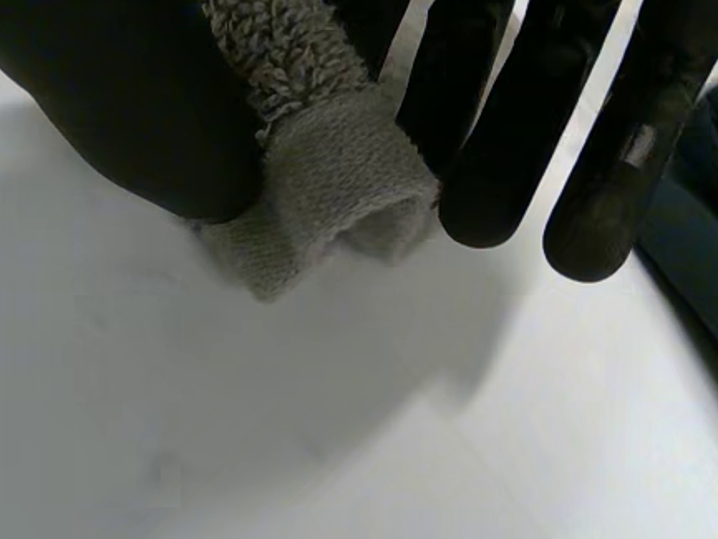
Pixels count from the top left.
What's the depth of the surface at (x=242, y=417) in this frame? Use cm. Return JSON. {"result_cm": 11.0}
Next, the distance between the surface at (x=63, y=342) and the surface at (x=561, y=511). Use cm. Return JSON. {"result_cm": 10.5}
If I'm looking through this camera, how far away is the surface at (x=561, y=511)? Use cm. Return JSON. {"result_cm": 13.9}
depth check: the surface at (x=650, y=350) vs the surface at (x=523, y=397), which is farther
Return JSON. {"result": "surface at (x=650, y=350)"}
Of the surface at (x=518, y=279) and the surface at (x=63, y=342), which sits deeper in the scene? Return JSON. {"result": "surface at (x=518, y=279)"}
